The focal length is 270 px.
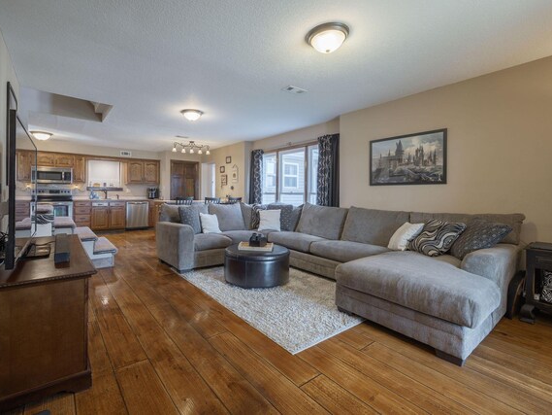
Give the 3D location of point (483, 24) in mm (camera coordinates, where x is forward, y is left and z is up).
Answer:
(2242, -1631, 1439)

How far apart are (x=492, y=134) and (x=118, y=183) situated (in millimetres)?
8626

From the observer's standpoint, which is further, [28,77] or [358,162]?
[358,162]

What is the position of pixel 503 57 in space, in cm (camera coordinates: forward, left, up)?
(279, -221, 146)

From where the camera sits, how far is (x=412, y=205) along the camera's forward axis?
386cm

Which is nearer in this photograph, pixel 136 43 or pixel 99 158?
pixel 136 43

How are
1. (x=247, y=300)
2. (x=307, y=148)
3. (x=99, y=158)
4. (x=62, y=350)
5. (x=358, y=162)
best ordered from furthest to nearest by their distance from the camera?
(x=99, y=158)
(x=307, y=148)
(x=358, y=162)
(x=247, y=300)
(x=62, y=350)

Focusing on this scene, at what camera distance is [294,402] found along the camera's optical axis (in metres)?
1.50

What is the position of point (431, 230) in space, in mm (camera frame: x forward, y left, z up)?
(3082, -1689, -254)

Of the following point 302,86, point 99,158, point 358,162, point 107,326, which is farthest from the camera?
point 99,158

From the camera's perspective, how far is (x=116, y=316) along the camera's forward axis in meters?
2.41

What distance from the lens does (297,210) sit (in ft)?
16.7

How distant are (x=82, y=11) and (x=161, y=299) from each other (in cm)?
258

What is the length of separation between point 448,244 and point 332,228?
168 cm

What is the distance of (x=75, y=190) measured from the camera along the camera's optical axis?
24.0 ft

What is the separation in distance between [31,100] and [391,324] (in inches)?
227

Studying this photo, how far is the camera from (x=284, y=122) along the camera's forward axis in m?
5.24

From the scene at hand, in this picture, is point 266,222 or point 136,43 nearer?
point 136,43

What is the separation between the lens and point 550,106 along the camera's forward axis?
281 cm

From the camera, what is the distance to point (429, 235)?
3.04 metres

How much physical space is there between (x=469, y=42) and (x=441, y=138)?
1270mm

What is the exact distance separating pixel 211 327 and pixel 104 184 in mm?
7261

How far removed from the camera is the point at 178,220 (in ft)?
14.3
